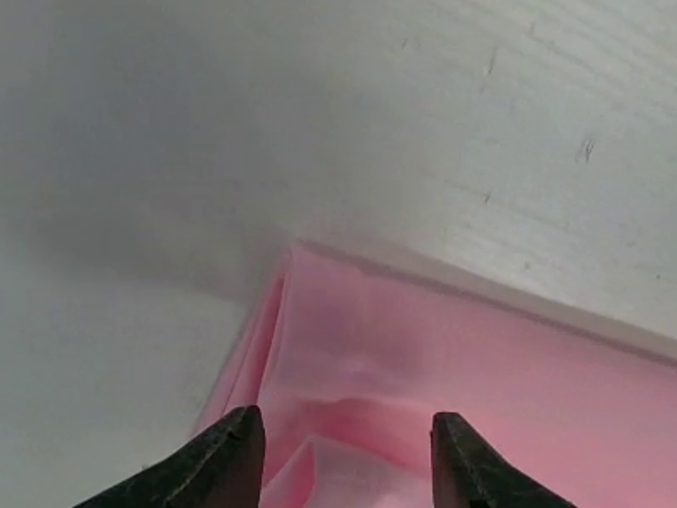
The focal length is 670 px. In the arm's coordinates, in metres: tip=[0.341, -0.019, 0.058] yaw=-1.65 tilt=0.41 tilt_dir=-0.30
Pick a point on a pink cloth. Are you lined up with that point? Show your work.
Pink cloth: pixel (353, 353)
Going straight down, the gripper lands at: (340, 386)
Offset right in the picture ~ 0.003 m
Offset up in the picture ~ 0.007 m
Picture right, in the arm's axes = (cos(yaw), sin(yaw)) = (cos(-1.65), sin(-1.65)) = (-0.079, -0.997)
Picture up, in the arm's axes = (-sin(yaw), cos(yaw)) = (0.997, -0.079)
Move = offset right * picture right + offset up * picture up = 0.003 * (-0.079, -0.997) + 0.007 * (0.997, -0.079) = (0.007, -0.004) m
Goal = tip + move = (0.341, -0.019) + (0.007, -0.004) = (0.348, -0.023) m
Distance to move = sqrt(0.007**2 + (-0.004)**2) = 0.008 m
Lined up (within 0.02 m)? 0.008 < 0.02, so yes
